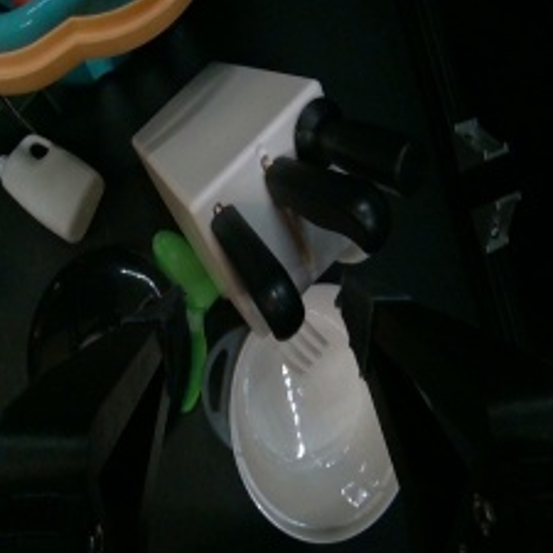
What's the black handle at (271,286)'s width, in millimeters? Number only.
14
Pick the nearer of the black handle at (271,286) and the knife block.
black handle
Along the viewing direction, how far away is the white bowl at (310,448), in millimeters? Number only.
283
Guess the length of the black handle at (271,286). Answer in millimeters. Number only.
51
